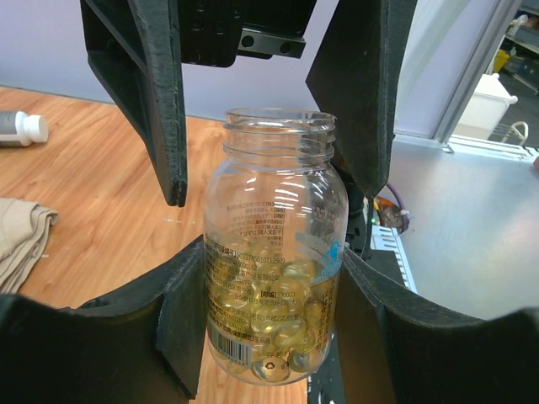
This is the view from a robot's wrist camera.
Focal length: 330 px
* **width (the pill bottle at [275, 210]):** 0.047 meters
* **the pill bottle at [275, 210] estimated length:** 0.090 meters
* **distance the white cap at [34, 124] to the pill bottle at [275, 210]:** 0.529 meters
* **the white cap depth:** 0.476 meters
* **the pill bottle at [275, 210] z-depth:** 0.098 meters
